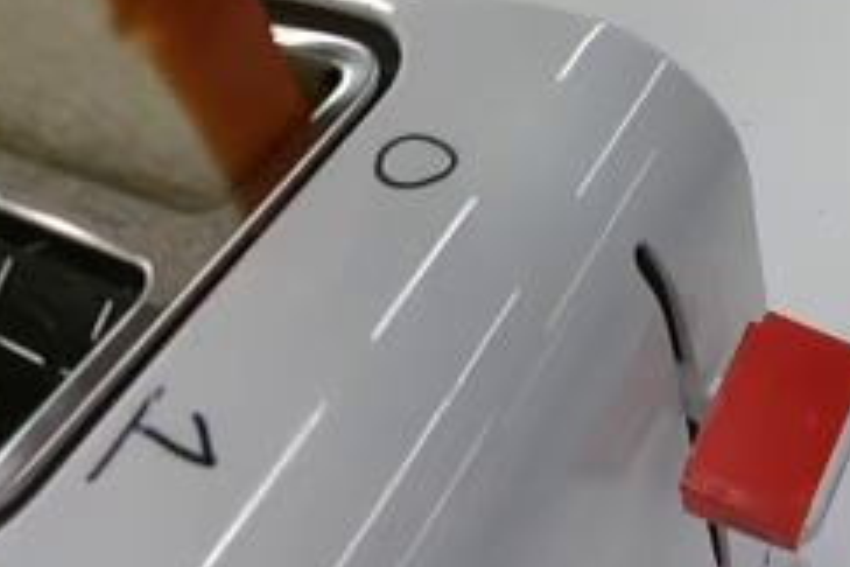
What's your best estimate of how long the red lever is?
a. 0.9 centimetres
b. 6.7 centimetres
c. 3.4 centimetres
d. 1.7 centimetres
Answer: c
How far does the camera sit from the red lever?
a. 3.9 centimetres
b. 16.1 centimetres
c. 33.0 centimetres
d. 7.9 centimetres
Answer: b
